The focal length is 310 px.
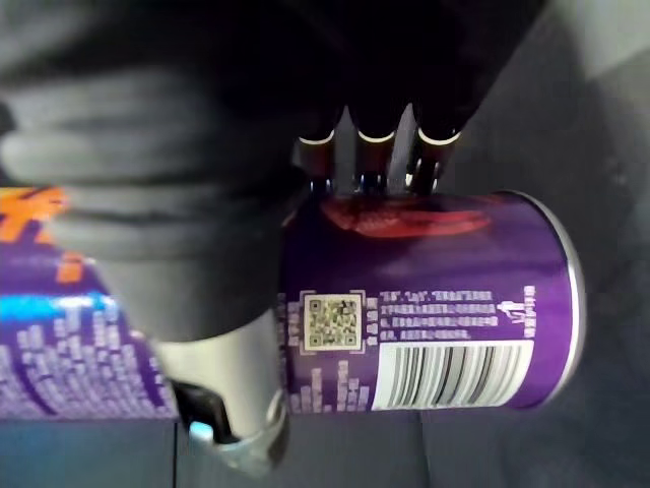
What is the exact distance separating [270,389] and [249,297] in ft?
0.09

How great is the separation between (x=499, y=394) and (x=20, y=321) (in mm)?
136

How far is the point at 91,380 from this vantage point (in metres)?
0.09

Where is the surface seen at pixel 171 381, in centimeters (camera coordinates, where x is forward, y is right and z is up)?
(7.1, -3.4, -3.0)

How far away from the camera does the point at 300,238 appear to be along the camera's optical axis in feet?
0.29

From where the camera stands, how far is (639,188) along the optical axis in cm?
13.4

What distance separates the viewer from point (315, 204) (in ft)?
0.32

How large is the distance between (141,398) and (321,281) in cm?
6.5

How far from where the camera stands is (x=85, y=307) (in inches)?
3.29

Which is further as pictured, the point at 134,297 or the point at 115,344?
the point at 115,344

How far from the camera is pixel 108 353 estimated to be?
8.6 cm

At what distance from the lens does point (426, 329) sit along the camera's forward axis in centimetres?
8.1

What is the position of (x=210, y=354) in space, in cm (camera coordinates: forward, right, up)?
(6.4, -2.2, -2.1)

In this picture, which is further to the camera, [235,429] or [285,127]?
[235,429]

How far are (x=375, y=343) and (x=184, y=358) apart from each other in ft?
0.15

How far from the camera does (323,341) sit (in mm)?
83

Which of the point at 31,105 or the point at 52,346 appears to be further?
the point at 52,346

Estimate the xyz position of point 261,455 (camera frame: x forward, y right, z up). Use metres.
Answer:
(0.079, -0.014, -0.052)

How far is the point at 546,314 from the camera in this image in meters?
0.09

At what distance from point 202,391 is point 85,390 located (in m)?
0.05

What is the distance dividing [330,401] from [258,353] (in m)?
0.03
